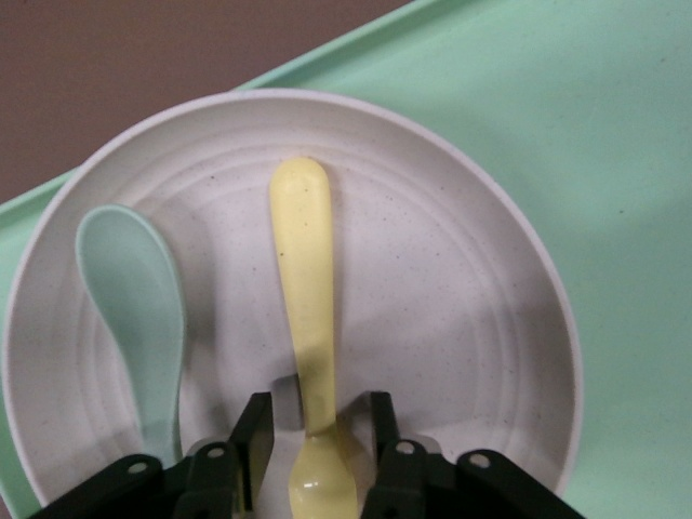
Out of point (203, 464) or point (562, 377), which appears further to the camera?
point (562, 377)

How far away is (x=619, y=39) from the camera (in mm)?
141

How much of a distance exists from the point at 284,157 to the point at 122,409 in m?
0.118

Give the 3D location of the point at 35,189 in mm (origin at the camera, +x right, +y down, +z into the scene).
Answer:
(-120, -27, 158)

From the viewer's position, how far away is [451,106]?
0.490 feet

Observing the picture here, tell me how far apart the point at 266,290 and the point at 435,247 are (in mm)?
65

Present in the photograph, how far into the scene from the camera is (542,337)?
140mm

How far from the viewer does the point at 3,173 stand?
0.172 meters

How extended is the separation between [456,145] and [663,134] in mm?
70

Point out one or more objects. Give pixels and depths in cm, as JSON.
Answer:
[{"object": "pale-yellow plastic fork", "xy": [309, 314], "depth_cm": 14.5}, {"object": "round off-white plate", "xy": [433, 282], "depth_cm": 15.3}, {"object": "grey-green spoon", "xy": [135, 303], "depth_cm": 15.1}]

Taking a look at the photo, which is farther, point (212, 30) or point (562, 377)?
point (212, 30)

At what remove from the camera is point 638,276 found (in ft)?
0.487

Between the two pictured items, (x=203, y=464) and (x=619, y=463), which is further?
(x=619, y=463)

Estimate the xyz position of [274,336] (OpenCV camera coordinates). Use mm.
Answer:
(-29, 29, 161)

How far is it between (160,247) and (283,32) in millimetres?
91

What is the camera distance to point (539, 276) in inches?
5.26

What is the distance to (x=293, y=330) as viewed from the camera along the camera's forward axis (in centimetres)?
14.9

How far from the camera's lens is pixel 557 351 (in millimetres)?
135
